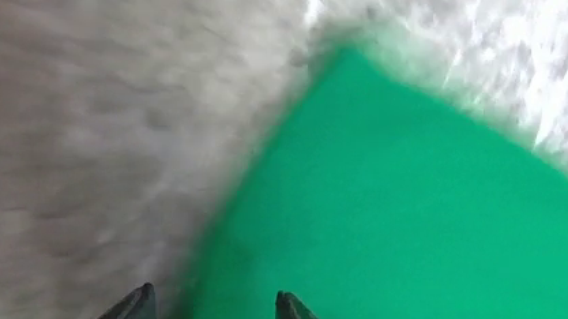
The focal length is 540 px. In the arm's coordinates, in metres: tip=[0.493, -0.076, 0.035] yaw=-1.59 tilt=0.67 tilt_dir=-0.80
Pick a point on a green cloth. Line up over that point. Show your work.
Green cloth: pixel (492, 282)
Spot straight below the gripper: (184, 271)
Error right in the image ≈ 0.142 m
Error up in the image ≈ -0.035 m
Image right, in the arm's axes = (cos(yaw), sin(yaw)) = (cos(-1.59), sin(-1.59)) = (-0.019, -1.000)
Image up, in the arm's axes = (-sin(yaw), cos(yaw)) = (1.000, -0.019)
Move = error right * image right + error up * image up = 0.142 * (-0.019, -1.000) + (-0.035) * (1.000, -0.019) = (-0.038, -0.141) m
New position = tip + move = (0.493, -0.076) + (-0.038, -0.141) = (0.455, -0.217) m
Distance to move = sqrt((-0.038)^2 + (-0.141)^2) = 0.146 m
Lined up to begin with (within 0.02 m)? 0.146 >= 0.02, so no
